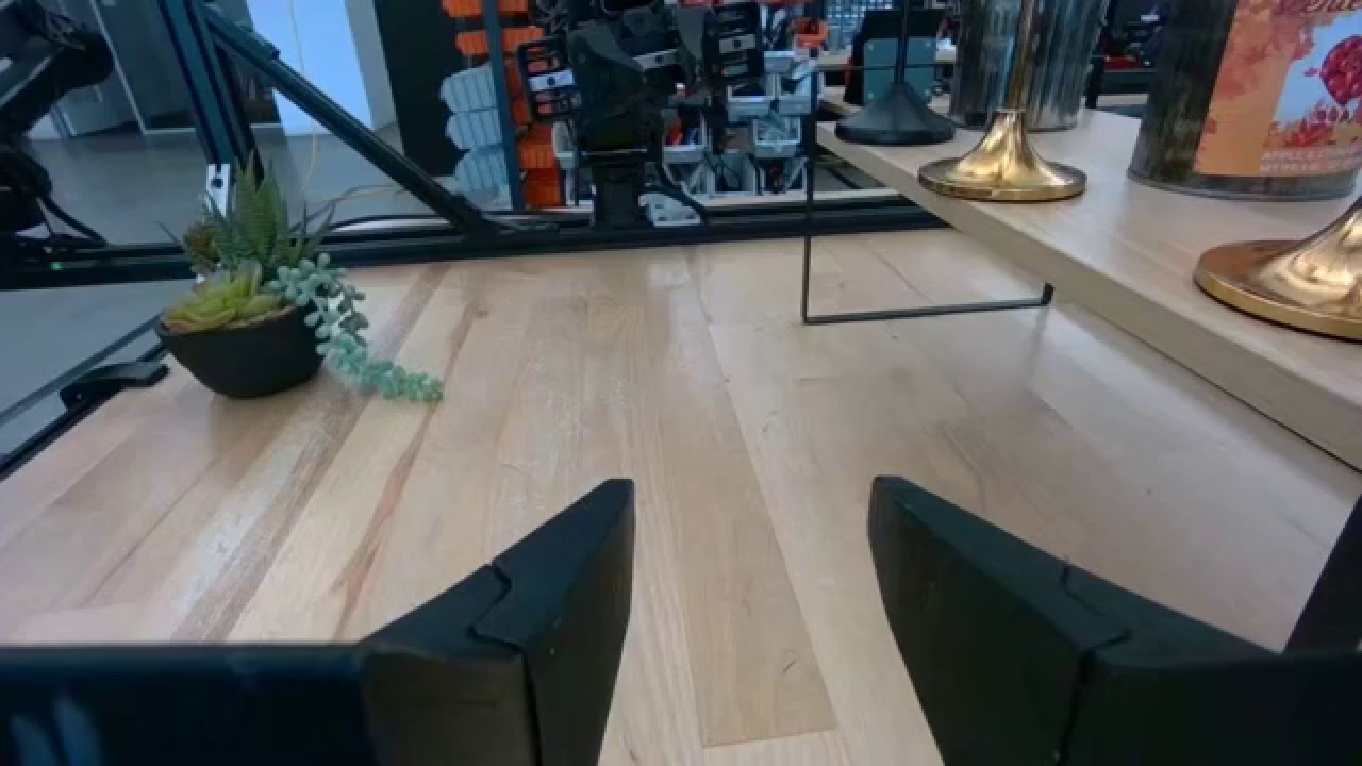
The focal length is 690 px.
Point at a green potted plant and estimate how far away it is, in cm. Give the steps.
Location: (267, 318)
Endpoints: (198, 379), (344, 280)
Size in pixels = √((344 - 198)² + (379 - 280)²) = 176 px
Real size ≈ 11.1 cm
Depth = focal length · real size / size in pixels = 690 · 11.1 / 176 = 43.5 cm
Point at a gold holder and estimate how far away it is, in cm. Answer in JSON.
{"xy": [1288, 279], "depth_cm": 17.1}
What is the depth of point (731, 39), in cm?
51.1
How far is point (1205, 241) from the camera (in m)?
0.22
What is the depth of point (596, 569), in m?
0.08
